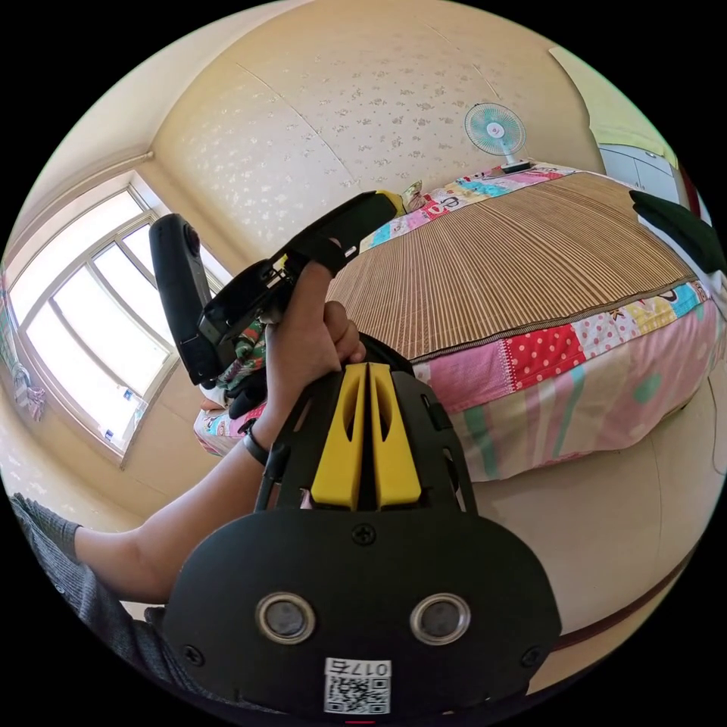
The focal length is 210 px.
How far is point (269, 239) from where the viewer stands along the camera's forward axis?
1.703 meters

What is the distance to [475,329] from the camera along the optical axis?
31.3 centimetres

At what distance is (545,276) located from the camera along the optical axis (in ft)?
0.935

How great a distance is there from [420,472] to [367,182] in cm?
186.9

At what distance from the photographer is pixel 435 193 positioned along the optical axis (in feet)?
3.686

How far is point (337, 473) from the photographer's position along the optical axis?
0.065m

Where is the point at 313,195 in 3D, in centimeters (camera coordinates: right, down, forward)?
(-43.1, -143.6, 136.3)

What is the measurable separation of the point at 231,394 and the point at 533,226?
1084mm

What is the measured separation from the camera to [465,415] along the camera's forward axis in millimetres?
290

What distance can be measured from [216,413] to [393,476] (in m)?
1.002

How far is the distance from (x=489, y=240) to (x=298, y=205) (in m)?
1.698

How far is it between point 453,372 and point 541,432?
17.3 centimetres

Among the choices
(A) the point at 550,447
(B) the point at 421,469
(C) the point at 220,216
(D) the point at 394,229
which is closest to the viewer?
(B) the point at 421,469

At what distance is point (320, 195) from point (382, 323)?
163.2 cm

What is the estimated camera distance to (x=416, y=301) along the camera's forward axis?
1.504ft

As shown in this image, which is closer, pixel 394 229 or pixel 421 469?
pixel 421 469

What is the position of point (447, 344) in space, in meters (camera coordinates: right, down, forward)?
(0.130, -0.043, 0.325)

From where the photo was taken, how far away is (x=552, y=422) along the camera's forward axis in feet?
0.774

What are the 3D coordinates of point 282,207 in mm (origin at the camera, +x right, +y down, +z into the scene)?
(-726, -1431, 1458)

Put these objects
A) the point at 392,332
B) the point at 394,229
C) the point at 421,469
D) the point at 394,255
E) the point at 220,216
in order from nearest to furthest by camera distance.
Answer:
the point at 421,469 → the point at 392,332 → the point at 394,255 → the point at 394,229 → the point at 220,216

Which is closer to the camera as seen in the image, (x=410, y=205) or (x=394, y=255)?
(x=394, y=255)

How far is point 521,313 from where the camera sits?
27.3 cm

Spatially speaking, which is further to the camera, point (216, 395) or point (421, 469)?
point (216, 395)
